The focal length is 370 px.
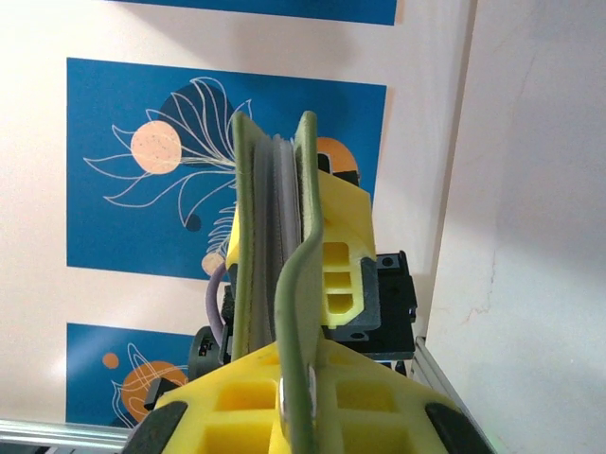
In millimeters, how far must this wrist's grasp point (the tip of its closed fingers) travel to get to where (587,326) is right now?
349

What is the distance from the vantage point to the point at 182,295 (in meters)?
0.77

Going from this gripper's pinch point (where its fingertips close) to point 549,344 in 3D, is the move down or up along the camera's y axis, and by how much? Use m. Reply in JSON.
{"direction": "down", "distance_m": 0.086}

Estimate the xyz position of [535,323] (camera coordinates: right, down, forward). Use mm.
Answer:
(253, 104, 399)

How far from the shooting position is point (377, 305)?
14.6 centimetres

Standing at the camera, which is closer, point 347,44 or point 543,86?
point 543,86

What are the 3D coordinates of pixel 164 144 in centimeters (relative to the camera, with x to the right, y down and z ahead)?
(-26.6, -16.1, 72.1)

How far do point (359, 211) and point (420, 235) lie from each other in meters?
0.64

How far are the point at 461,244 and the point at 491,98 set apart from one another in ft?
0.74

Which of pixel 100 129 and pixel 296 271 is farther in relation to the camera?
pixel 100 129

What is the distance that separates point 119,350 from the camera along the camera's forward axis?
2.606ft

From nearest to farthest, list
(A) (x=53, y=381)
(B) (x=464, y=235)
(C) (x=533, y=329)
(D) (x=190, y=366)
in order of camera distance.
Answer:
(D) (x=190, y=366) → (C) (x=533, y=329) → (B) (x=464, y=235) → (A) (x=53, y=381)

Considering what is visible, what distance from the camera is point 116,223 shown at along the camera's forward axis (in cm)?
74.9

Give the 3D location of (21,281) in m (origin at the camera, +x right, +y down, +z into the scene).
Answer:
(-0.597, 0.116, 0.785)

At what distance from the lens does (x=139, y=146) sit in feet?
2.37

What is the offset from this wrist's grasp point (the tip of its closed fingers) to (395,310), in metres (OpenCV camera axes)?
(0.045, 0.008, 0.089)

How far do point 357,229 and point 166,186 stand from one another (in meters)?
0.67

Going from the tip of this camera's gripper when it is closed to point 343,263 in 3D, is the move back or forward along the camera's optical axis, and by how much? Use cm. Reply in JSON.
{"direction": "forward", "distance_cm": 4.4}

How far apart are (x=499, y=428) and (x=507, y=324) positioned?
0.12 m

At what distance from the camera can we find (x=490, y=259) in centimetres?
50.7

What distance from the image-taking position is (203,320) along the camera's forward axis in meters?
0.77

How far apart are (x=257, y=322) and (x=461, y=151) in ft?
2.09

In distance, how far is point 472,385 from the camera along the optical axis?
0.52m

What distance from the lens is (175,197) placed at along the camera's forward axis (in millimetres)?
736

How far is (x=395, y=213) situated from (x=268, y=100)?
0.33m

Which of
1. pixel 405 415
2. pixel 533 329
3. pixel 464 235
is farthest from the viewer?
pixel 464 235

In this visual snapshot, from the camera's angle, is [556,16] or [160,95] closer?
[556,16]
